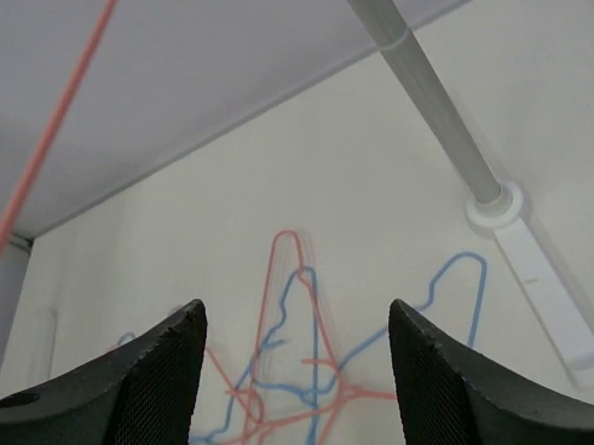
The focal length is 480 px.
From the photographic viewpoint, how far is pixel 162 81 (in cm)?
76.5

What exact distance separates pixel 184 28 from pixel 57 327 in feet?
1.77

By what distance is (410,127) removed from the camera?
0.60 metres

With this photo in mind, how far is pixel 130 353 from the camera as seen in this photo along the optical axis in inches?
3.84

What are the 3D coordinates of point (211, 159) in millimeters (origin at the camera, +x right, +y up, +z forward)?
(-144, 106, 809)

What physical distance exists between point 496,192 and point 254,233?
335mm

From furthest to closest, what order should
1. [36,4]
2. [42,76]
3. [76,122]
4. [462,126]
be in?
1. [76,122]
2. [42,76]
3. [36,4]
4. [462,126]

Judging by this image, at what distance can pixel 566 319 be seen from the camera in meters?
0.38

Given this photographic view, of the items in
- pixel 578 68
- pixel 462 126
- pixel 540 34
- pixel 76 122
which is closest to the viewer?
pixel 462 126

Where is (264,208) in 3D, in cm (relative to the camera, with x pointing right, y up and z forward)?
(-4.6, 1.9, 67.7)

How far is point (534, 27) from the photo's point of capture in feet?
1.89

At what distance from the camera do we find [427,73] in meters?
0.32

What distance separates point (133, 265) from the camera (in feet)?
2.56

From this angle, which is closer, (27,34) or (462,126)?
(462,126)

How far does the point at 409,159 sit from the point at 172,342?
1.681ft

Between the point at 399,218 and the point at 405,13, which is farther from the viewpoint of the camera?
the point at 405,13

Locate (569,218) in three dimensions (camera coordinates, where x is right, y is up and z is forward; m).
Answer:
(0.259, 0.004, 0.443)

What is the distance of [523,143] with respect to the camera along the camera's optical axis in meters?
0.51

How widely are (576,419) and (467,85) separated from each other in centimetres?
58.9

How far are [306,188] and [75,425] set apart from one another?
59.7cm

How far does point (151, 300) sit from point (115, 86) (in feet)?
1.13

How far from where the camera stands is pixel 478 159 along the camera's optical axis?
0.40m
